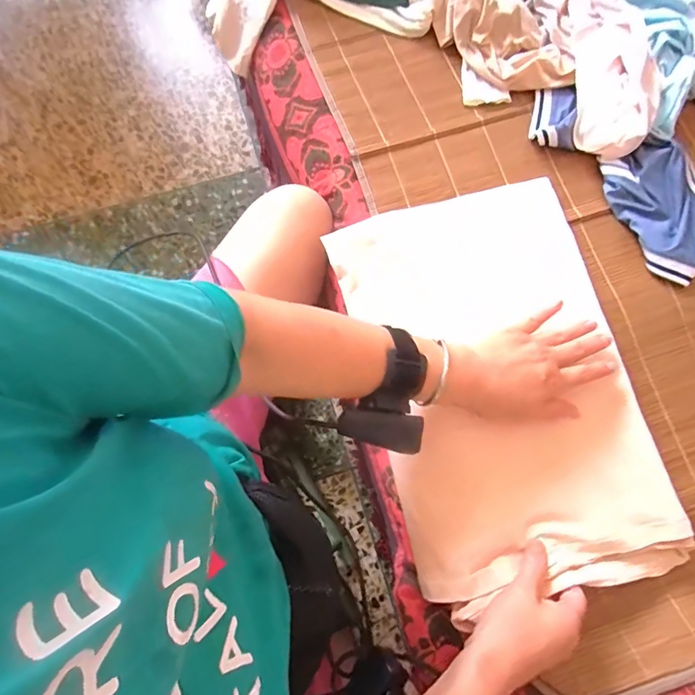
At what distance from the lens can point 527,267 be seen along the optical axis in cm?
47.4

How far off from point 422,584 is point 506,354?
0.756ft

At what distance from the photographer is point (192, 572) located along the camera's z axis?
0.743 ft

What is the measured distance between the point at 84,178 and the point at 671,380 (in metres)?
1.118

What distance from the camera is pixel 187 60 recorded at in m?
1.010

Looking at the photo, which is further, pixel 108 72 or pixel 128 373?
pixel 108 72

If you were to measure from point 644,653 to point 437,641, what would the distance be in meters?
0.201

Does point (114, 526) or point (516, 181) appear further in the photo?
point (516, 181)

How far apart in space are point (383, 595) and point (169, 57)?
48.83 inches

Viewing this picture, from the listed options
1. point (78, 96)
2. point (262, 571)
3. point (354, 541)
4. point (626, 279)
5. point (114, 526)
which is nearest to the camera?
point (114, 526)

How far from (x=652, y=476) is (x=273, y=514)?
381 mm

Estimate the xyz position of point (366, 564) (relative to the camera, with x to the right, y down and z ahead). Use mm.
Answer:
(37, 411, 837)

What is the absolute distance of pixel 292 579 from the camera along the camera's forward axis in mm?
379

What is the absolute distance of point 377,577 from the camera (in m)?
0.829

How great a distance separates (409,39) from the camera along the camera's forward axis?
56.4cm

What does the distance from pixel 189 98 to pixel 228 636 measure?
1089 millimetres

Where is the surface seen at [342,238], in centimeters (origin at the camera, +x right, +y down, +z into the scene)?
(-0.5, -12.4, 49.9)

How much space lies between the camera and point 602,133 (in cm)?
50.9

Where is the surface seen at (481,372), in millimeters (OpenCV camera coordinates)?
(118, 22, 387)

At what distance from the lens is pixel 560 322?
0.447 m

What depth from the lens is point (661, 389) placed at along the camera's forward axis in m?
0.482

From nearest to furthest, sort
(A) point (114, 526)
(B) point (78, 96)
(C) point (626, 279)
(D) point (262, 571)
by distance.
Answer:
(A) point (114, 526) < (D) point (262, 571) < (C) point (626, 279) < (B) point (78, 96)

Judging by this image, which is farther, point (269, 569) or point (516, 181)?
point (516, 181)
